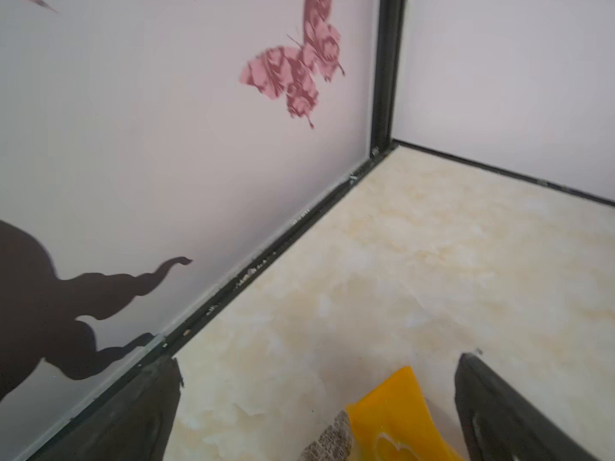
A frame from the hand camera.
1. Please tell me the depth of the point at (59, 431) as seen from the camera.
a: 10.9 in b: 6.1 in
a
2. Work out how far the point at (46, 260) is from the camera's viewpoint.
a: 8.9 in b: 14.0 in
a
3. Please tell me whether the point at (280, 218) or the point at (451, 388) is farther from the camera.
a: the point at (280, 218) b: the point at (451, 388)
a
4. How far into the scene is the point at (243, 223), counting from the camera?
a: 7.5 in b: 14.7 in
b
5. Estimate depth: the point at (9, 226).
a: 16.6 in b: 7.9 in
b
